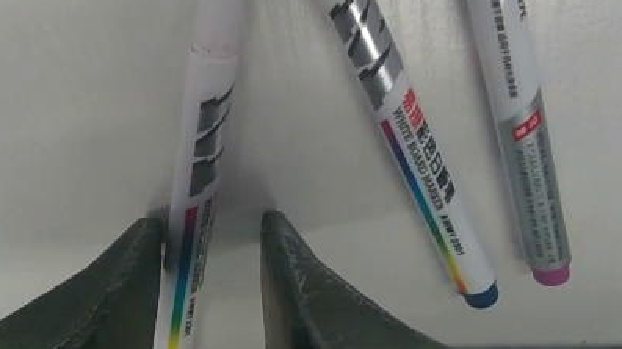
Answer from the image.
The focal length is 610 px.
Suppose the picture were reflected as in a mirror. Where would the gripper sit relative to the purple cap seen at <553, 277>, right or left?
right

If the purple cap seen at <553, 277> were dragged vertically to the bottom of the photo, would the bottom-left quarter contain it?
no

